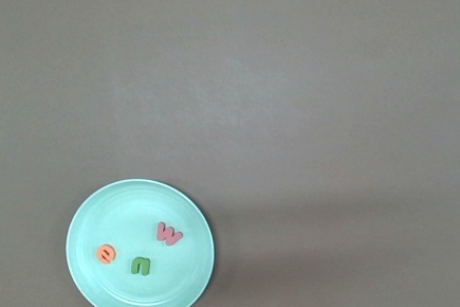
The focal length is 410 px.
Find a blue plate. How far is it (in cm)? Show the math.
Pixel: (140, 246)
Edges: (66, 250), (213, 250)
Size in pixels = 213 − 66 = 147 px
Real size ≈ 19.7 cm
Distance from the camera = focal length × real size / size in pixels = 410 × 19.7 / 147 = 54.9 cm
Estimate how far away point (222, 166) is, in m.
0.56
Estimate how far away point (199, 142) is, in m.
0.55
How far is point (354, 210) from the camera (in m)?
0.56
